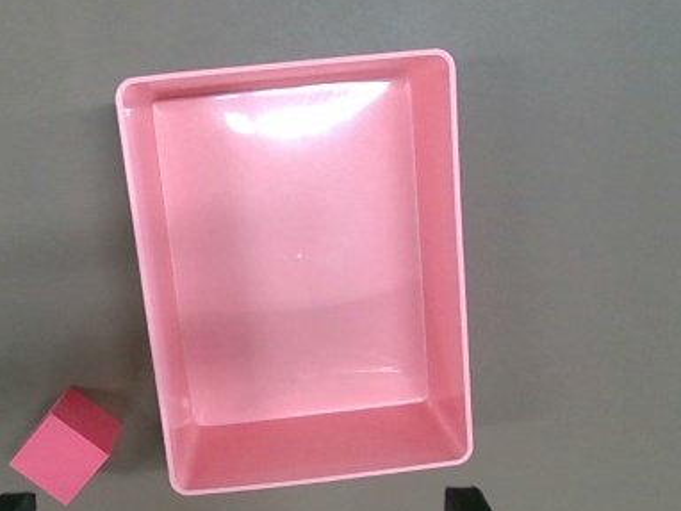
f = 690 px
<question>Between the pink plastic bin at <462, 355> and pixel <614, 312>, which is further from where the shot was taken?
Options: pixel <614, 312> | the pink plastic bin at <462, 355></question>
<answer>pixel <614, 312></answer>
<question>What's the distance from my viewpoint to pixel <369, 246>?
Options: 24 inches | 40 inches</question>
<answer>24 inches</answer>
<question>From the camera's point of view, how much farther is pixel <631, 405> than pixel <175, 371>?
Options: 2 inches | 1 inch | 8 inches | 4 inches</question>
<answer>4 inches</answer>
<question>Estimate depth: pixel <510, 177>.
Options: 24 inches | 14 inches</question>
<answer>24 inches</answer>
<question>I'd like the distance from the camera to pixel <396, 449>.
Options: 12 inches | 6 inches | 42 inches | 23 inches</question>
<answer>23 inches</answer>
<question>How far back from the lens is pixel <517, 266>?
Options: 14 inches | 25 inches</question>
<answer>25 inches</answer>
